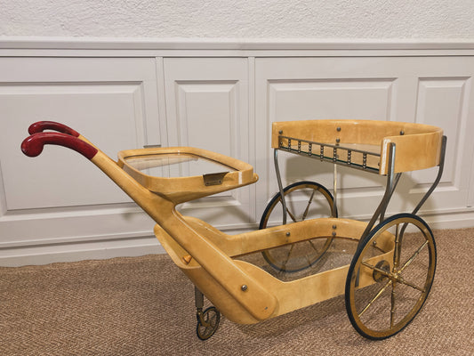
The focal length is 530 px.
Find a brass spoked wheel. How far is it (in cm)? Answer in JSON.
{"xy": [390, 276], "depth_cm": 117.2}
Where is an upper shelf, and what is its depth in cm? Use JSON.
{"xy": [362, 143], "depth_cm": 138.1}
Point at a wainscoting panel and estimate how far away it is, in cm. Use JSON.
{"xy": [211, 125], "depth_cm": 156.7}
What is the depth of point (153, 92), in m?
1.513
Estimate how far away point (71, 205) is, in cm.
154.3
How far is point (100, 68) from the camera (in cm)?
147.1
